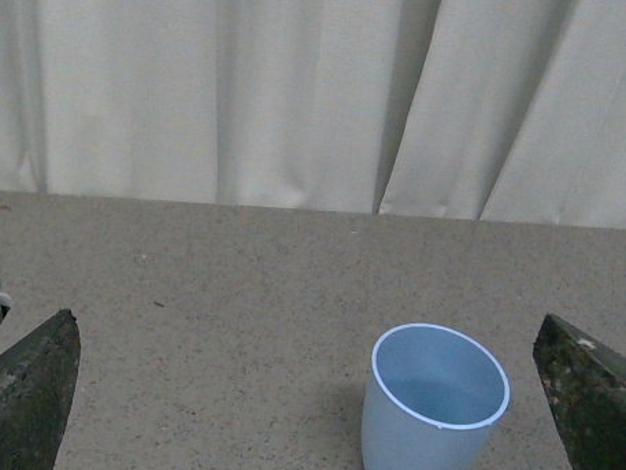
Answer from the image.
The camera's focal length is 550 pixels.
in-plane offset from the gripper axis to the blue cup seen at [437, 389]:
Right: 0.117 m, down: 0.211 m.
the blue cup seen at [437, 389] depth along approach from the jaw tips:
0.190 m.
